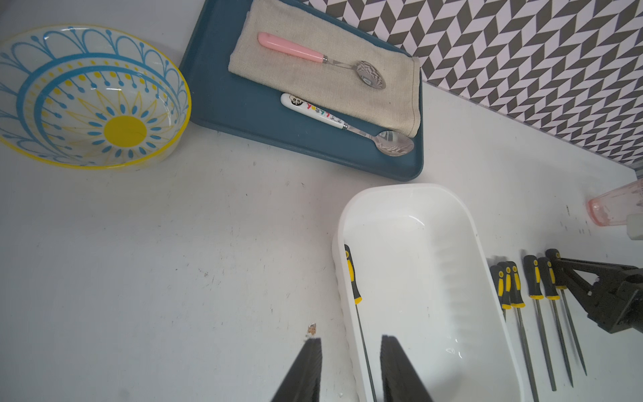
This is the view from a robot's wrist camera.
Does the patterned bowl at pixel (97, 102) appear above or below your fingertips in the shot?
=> above
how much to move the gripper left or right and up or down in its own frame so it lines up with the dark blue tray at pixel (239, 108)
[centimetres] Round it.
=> left by 12, then up by 7
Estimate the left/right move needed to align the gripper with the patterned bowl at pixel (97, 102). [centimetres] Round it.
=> left by 24
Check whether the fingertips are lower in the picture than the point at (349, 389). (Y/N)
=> N
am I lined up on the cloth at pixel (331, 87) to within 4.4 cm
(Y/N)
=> N
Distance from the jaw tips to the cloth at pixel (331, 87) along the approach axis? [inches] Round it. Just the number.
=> 12
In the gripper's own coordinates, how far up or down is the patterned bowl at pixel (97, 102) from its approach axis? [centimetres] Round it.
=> up by 8
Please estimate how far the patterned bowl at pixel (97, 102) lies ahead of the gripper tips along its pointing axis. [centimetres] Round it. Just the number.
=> 19
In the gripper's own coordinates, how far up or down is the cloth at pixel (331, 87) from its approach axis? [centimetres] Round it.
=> up by 9
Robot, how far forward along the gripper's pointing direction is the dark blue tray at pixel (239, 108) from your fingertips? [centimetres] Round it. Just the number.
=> 24
